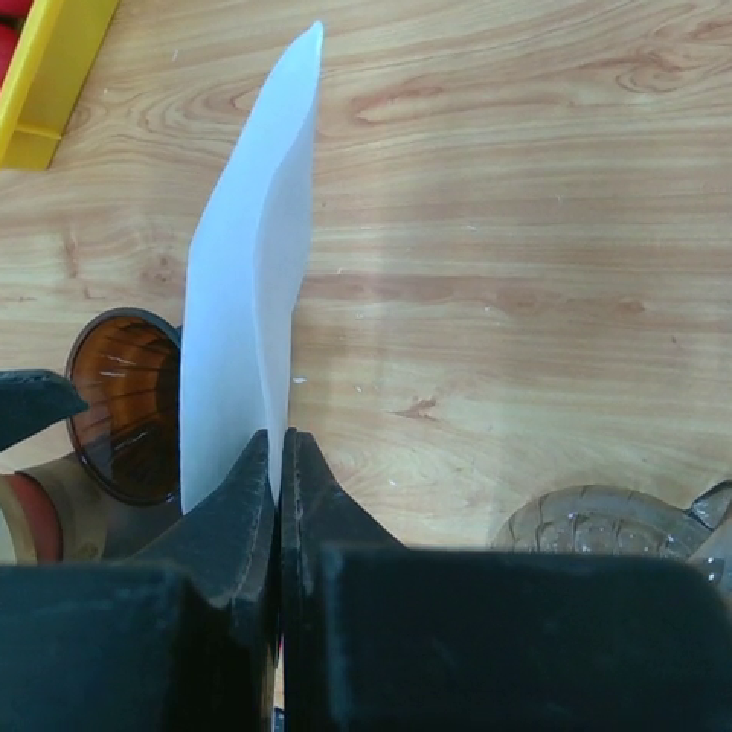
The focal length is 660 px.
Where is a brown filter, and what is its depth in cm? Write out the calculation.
Pixel: (124, 359)
Edges: (123, 308), (123, 500)
Size in the image = 500 - 308 = 192 px
Real size ~ 11.0 cm
Distance = focal length * real size / size in the image = 660 * 11.0 / 192 = 37.8 cm
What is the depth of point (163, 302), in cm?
43.4
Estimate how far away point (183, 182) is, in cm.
41.5
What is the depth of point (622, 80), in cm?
27.9
